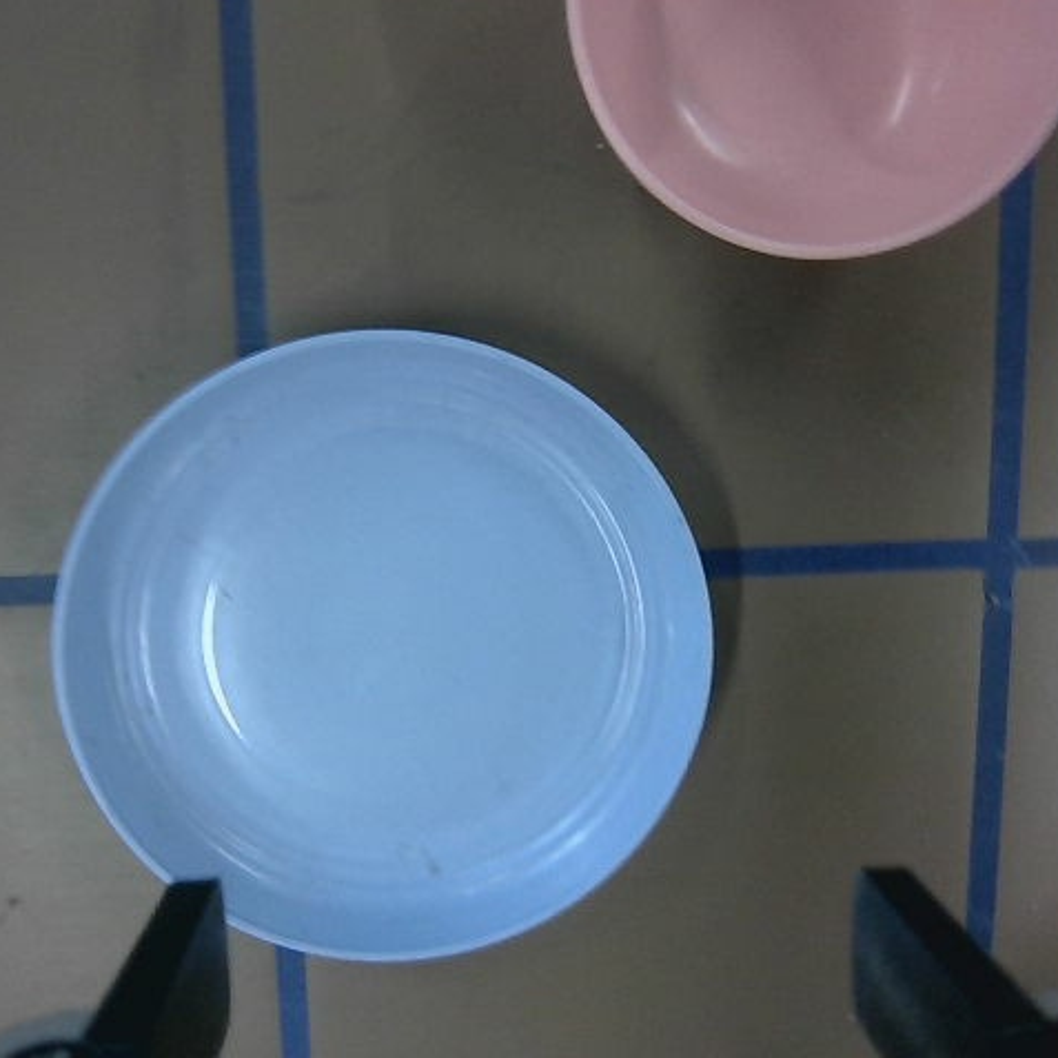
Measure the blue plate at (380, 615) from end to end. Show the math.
Real size ≈ 20.4 cm
Edge pixels: (54, 645), (710, 645)
Size in pixels = 710 − 54 = 656 px
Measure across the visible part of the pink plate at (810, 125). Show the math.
Real size ≈ 11.7 cm
Edge pixels: (602, 125), (1054, 125)
Size in pixels = 1054 − 602 = 452 px
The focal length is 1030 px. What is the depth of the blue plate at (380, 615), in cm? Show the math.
Distance from the camera = focal length × real size ÷ size in pixels = 1030 × 20.4 ÷ 656 = 32.0 cm
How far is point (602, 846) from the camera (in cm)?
33.7
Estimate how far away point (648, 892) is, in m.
0.353
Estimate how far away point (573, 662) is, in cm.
33.6
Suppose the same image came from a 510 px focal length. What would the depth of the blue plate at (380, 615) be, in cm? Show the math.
Distance from the camera = focal length × real size ÷ size in pixels = 510 × 20.4 ÷ 656 = 15.9 cm
